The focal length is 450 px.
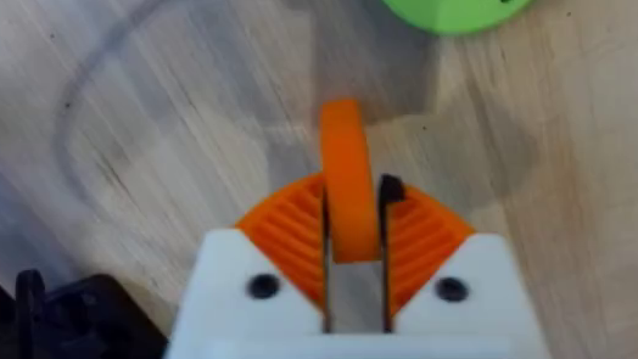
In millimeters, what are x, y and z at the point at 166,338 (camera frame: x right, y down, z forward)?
(-106, 111, 319)

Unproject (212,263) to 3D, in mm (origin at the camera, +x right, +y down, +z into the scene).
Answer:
(-36, 29, 156)

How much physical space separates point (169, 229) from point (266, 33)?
133 millimetres

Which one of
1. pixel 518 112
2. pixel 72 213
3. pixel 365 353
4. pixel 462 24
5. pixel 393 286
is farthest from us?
pixel 72 213

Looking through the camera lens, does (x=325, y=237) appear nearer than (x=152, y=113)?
Yes

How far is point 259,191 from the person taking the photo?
0.862ft

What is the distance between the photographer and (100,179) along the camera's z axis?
0.261 meters

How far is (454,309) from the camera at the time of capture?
12.6 centimetres

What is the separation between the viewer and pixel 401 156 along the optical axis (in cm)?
25.0

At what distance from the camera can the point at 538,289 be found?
29.2 centimetres

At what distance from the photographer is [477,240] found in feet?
0.503

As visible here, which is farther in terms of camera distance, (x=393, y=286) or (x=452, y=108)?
(x=452, y=108)

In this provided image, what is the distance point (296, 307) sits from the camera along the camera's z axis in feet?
0.452

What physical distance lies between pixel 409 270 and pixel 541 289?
0.630ft

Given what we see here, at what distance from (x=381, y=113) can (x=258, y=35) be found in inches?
2.94

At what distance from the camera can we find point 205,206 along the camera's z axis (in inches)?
10.55

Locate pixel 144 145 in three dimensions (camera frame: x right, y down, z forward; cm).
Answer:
(-9.5, -1.9, 25.1)

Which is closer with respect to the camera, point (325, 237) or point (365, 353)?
point (365, 353)

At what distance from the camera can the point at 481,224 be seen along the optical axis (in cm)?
26.9

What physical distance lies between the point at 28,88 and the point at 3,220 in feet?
0.295

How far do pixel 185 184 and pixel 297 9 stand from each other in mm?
118

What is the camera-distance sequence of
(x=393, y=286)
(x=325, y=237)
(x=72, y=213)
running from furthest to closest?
(x=72, y=213) → (x=325, y=237) → (x=393, y=286)

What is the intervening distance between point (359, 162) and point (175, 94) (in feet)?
0.369
